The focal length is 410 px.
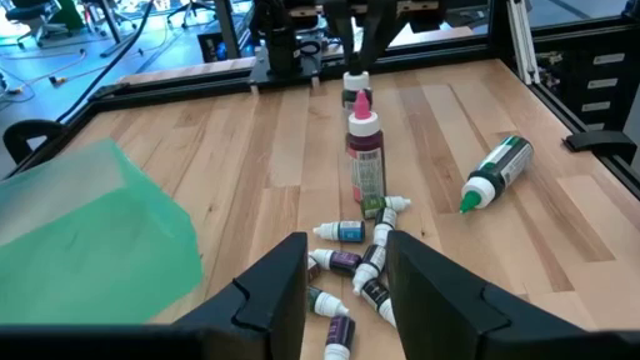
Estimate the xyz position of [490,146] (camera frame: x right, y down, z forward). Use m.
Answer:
(0.199, -0.039, 0.475)

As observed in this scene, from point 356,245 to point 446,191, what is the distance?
118mm

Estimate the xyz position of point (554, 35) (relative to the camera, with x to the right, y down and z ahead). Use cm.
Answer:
(38.6, -23.8, 66.9)

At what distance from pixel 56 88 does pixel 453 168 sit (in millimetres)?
4001

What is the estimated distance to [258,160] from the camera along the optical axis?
0.526 m

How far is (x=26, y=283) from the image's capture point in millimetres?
399

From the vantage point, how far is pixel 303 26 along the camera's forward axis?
50.7 cm

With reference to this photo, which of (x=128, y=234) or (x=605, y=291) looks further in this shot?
(x=128, y=234)

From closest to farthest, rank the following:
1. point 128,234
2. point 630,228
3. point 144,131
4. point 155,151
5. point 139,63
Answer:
point 630,228
point 128,234
point 155,151
point 144,131
point 139,63

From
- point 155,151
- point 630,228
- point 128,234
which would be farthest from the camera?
point 155,151

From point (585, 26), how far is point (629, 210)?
451 millimetres

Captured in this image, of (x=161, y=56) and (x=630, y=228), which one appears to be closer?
(x=630, y=228)

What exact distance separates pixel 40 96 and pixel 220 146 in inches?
144.49

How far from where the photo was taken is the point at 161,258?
400 mm

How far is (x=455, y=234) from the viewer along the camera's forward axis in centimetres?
37.2

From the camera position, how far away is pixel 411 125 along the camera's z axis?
54.2cm

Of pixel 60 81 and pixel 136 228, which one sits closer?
pixel 136 228

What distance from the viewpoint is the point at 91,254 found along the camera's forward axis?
0.420 metres

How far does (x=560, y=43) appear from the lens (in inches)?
25.92

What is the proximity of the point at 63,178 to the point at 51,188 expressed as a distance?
0.056ft

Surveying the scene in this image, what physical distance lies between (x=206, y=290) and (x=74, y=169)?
260 mm

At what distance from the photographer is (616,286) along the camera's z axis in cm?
30.5

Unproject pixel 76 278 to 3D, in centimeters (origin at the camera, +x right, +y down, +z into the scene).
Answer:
(-24.1, 9.7, 39.3)
